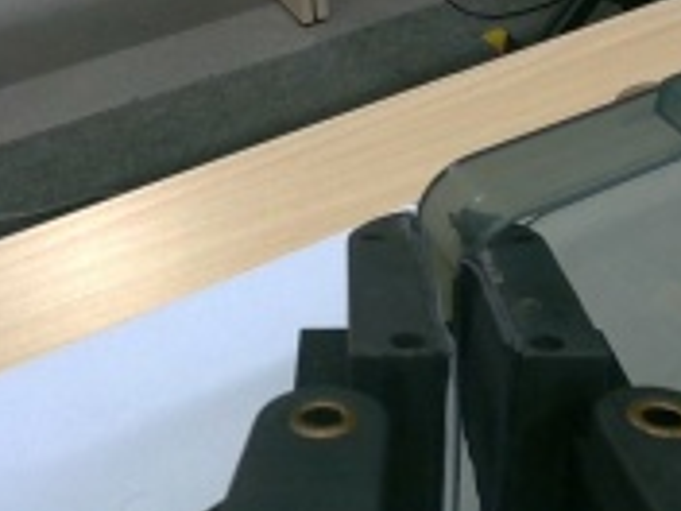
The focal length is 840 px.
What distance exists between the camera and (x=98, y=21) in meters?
1.865

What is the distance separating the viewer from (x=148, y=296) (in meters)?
0.351

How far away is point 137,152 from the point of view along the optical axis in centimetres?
150.9

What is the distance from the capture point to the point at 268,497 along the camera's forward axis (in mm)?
63

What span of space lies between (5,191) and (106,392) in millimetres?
1274

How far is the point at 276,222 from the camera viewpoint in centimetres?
37.7

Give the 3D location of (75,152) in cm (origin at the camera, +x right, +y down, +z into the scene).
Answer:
(-47.7, -18.6, 152.2)

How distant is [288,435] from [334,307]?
0.792 ft

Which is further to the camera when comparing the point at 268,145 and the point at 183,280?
the point at 268,145

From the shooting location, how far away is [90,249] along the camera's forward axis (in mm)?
375

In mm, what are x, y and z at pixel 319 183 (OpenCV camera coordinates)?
(-10, -34, 393)

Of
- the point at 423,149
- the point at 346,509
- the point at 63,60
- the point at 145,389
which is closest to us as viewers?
the point at 346,509

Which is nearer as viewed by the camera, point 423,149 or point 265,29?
point 423,149

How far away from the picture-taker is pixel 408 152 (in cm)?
40.5

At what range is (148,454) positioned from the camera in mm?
274

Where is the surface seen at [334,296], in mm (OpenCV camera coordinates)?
(-2, 15, 314)

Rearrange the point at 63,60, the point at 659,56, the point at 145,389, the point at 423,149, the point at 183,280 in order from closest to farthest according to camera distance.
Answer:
the point at 145,389 < the point at 183,280 < the point at 423,149 < the point at 659,56 < the point at 63,60

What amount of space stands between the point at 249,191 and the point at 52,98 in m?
1.393

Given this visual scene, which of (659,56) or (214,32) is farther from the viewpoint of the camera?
(214,32)

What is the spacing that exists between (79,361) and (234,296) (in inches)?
2.35

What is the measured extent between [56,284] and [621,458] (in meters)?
0.328

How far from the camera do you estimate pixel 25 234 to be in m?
0.386

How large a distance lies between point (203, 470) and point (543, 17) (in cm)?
161.8
